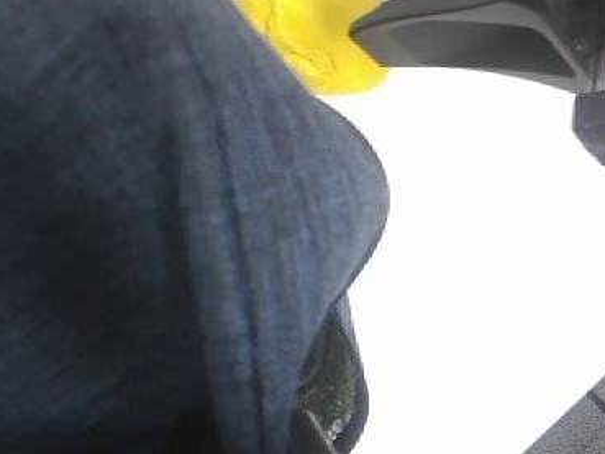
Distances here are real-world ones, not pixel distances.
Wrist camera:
* **pixel (466,318) → pixel (525,123) length:** 9 centimetres.
* **lens-to-pixel (602,449) distance:** 139 centimetres.
* **less depth (pixel (410,95) vs pixel (317,40)):** Pixel (317,40).
* **pixel (525,123) z-depth:** 38 centimetres.
* **depth at pixel (466,318):** 37 centimetres.
* **pixel (532,272) depth value:** 39 centimetres.
